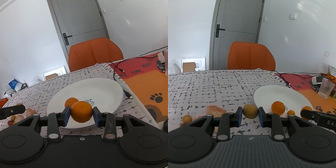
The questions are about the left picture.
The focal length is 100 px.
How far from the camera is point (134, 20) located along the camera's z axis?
2.363 ft

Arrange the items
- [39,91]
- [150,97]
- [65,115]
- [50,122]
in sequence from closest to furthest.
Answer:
[50,122] < [65,115] < [150,97] < [39,91]

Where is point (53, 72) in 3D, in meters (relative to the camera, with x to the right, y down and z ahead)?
(-0.592, -0.226, 1.786)

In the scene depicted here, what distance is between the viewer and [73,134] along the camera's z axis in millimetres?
191

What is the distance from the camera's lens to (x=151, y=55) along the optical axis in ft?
1.660

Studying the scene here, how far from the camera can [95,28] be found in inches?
60.29

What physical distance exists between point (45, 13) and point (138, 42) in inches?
63.72

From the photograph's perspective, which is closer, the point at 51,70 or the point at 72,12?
the point at 72,12

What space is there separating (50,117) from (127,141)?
0.068 m

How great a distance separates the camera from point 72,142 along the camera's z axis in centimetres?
5.1

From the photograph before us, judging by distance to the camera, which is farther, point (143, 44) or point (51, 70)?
point (51, 70)

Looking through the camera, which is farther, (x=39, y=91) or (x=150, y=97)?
(x=39, y=91)

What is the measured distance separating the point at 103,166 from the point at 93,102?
23.5 centimetres

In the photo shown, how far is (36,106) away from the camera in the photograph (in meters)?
0.337

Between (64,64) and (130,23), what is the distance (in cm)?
133.4

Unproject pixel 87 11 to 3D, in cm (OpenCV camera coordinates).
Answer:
(7.1, -131.7, 138.3)

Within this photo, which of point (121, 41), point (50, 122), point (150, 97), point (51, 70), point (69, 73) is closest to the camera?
point (50, 122)

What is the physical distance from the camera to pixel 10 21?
1.236m

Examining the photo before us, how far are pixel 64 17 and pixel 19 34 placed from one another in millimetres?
957

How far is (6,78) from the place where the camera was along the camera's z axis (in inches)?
68.19

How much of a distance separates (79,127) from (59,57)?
1705 millimetres

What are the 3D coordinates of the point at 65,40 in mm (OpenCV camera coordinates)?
(-323, -779, 1578)

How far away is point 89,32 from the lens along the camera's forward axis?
5.113 ft
